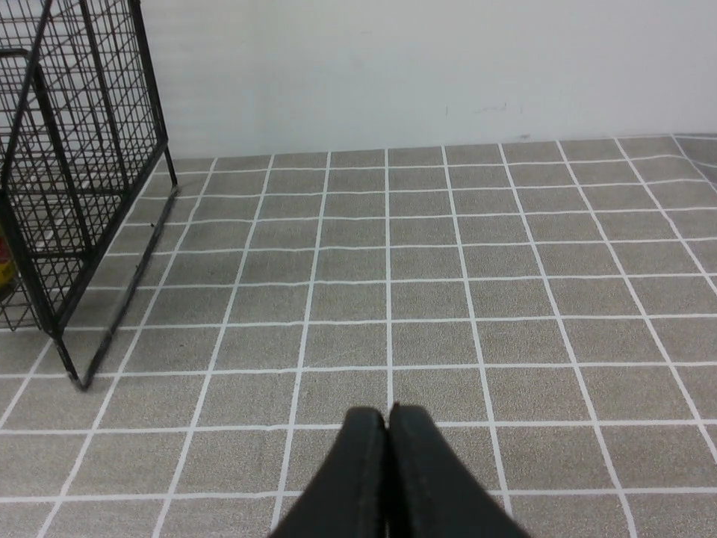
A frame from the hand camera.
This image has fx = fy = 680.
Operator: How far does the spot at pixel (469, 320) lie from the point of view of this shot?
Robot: It's 37.7 centimeters away.
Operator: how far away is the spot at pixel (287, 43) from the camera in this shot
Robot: That's 52.2 centimeters.
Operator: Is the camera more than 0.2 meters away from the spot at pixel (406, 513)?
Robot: No
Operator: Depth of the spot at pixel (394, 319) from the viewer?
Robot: The depth is 38.3 centimeters.
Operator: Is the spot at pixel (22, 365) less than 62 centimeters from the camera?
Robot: Yes
